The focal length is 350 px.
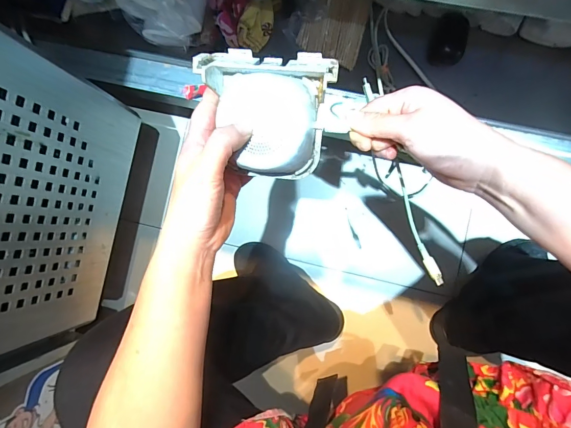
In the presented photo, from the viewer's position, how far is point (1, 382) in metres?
0.399

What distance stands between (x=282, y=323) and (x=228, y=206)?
0.833 ft

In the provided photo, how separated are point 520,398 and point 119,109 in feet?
2.001

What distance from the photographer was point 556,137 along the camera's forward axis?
0.494m

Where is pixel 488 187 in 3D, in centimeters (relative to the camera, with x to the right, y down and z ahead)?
(15.2, -2.0, 25.8)

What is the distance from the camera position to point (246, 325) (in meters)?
0.437

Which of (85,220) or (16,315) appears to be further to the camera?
(85,220)

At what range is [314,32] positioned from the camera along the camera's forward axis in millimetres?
486

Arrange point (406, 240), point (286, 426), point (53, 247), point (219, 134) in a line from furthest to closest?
1. point (406, 240)
2. point (53, 247)
3. point (286, 426)
4. point (219, 134)

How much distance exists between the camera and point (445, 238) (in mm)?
673

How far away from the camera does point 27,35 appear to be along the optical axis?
1.890 feet

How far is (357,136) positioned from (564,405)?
30.1 centimetres

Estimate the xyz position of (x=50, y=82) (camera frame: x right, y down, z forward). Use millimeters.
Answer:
(-261, -146, 384)

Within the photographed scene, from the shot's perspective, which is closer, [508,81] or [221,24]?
[221,24]

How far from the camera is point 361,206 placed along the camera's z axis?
702mm

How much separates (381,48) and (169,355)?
0.462 meters

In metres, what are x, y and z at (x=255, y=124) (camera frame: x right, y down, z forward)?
(-0.023, -0.068, 0.266)

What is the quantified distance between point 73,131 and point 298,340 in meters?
0.426

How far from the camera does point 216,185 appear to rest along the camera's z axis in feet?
0.846

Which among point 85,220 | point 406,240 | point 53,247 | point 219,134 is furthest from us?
point 406,240

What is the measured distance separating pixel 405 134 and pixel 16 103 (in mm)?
379

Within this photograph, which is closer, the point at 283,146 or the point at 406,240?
the point at 283,146

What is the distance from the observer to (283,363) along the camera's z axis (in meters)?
0.697
